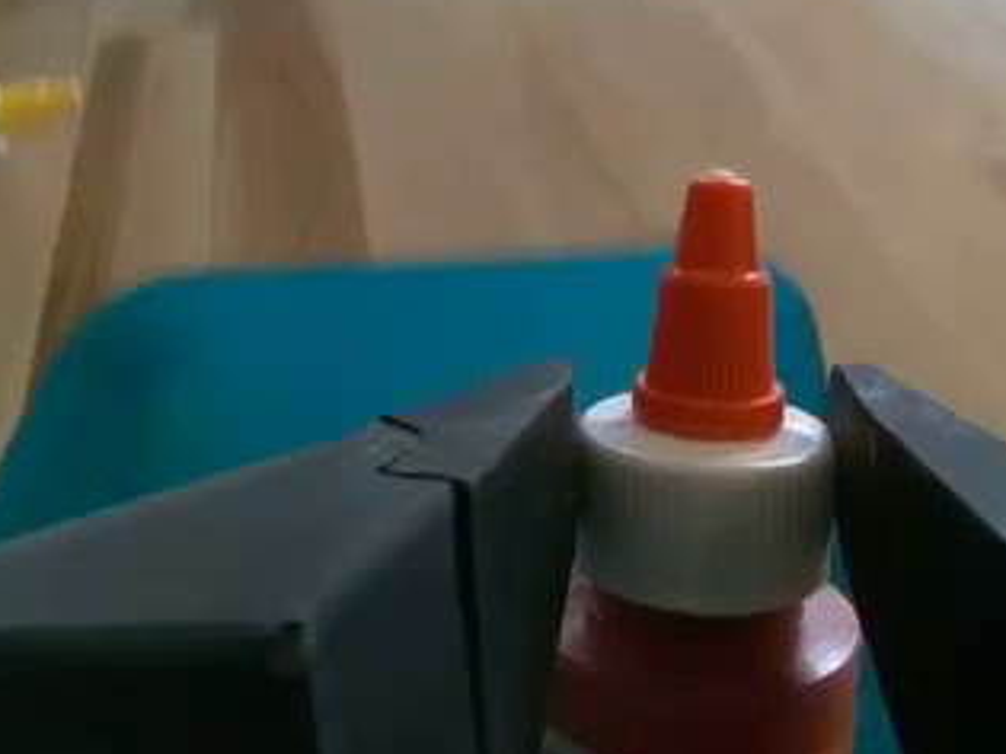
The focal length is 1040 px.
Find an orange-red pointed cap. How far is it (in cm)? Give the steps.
Position in the image: (707, 388)
Endpoints: (699, 438), (756, 211)
Size in pixels = sqrt((756 - 699)**2 + (438 - 211)**2) = 234 px
Real size ~ 2.4 cm
Distance = focal length * real size / size in pixels = 1040 * 2.4 / 234 = 10.7 cm
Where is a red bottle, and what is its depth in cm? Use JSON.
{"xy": [707, 659], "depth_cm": 9.5}
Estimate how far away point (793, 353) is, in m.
0.26
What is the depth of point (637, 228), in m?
0.30
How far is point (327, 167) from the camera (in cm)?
32.7
